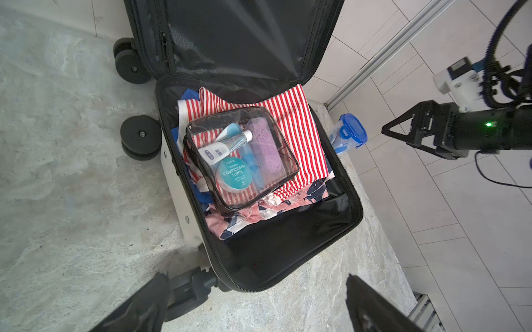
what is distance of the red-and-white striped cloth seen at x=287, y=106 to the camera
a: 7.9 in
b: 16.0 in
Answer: b
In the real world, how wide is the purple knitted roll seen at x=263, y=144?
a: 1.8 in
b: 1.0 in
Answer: a
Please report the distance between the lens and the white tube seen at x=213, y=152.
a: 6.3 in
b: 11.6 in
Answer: b
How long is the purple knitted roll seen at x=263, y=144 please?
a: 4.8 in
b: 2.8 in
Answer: a
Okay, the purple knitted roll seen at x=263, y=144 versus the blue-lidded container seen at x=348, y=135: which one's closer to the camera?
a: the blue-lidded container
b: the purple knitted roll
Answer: b
